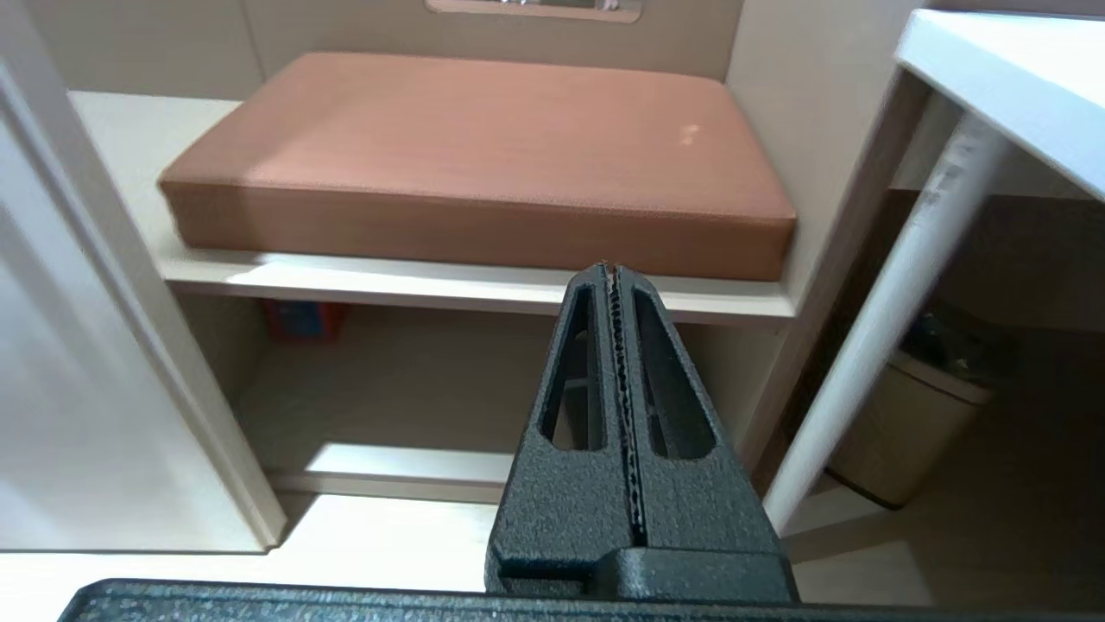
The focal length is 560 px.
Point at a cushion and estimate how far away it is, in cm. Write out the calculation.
Location: (484, 146)
Edge pixels: (190, 145), (779, 179)
Span in pixels = sqrt((779 - 190)^2 + (179 - 145)^2) = 590 px
Physical span ≈ 67.6 cm
Distance = focal length * physical span / span in pixels = 560 * 67.6 / 590 = 64.2 cm
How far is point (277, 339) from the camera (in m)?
1.01
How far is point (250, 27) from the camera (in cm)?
89.0
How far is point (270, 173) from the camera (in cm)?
59.0
